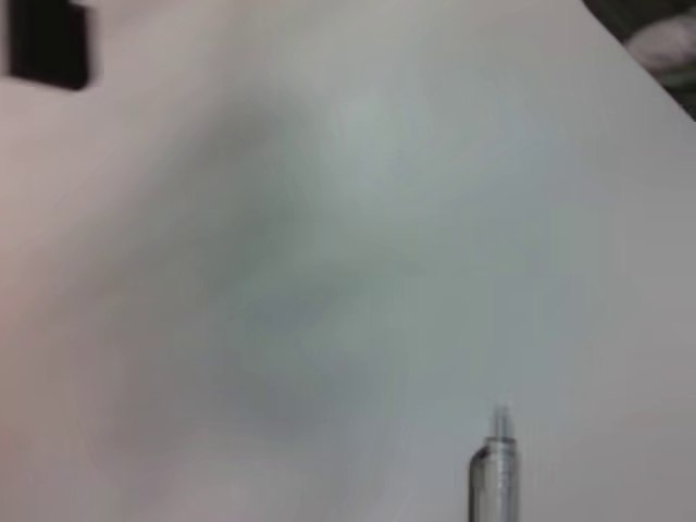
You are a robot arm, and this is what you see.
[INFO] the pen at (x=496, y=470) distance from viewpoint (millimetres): 222
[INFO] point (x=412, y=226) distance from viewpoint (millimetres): 285
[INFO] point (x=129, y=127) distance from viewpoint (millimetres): 329
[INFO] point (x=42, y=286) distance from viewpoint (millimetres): 305
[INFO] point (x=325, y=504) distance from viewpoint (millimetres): 251
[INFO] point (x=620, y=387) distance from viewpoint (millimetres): 250
